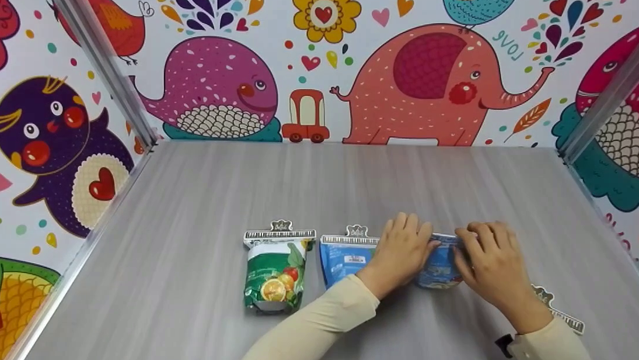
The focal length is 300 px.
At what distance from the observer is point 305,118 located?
33.02 inches

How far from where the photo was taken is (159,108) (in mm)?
851

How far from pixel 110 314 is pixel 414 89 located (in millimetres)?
793

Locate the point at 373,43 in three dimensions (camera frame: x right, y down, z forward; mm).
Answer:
(121, -304, 676)

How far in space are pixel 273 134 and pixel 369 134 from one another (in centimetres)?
27.6

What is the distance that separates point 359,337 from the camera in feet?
1.724

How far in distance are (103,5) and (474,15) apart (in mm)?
783

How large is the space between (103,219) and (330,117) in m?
0.631

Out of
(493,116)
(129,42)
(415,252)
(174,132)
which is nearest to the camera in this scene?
(415,252)

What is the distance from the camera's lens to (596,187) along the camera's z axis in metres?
0.761

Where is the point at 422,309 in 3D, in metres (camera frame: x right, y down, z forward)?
(0.187, 0.234, 0.552)

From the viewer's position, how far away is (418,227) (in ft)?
1.591

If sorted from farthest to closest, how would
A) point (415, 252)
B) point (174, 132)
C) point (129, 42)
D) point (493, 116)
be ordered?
1. point (174, 132)
2. point (493, 116)
3. point (129, 42)
4. point (415, 252)

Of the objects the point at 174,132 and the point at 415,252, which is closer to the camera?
the point at 415,252

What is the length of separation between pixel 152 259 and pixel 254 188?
262 mm

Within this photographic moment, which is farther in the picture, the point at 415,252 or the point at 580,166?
the point at 580,166

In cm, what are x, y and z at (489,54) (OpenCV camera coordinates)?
(38.0, -28.0, 67.1)

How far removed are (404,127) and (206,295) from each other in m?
0.631

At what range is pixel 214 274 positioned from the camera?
0.608 meters

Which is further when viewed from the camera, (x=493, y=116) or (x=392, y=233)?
(x=493, y=116)

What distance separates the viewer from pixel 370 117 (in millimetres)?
816

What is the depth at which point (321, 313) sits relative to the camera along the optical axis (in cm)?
41.4

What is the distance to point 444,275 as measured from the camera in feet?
1.730
